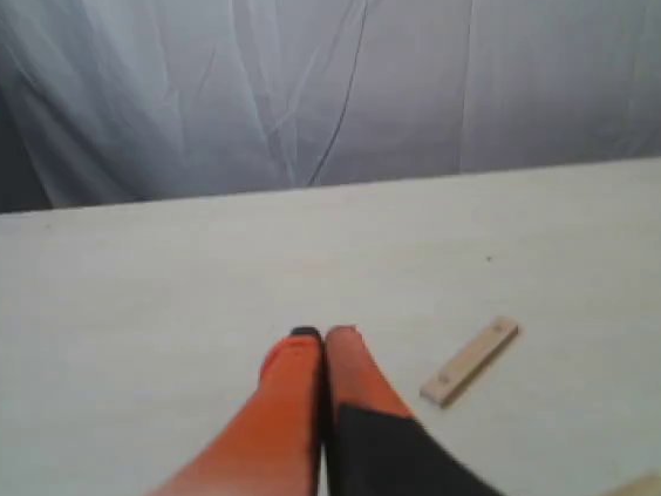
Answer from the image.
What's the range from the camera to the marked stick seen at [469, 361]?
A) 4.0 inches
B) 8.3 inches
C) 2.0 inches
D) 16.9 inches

D

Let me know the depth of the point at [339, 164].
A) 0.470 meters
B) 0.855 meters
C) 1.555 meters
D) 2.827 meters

B

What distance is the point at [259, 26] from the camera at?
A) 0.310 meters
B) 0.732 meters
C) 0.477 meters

B

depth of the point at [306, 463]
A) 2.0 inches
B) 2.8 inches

B

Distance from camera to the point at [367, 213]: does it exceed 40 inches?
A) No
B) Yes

A

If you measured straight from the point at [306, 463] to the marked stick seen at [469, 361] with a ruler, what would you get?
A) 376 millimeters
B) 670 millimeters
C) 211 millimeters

A

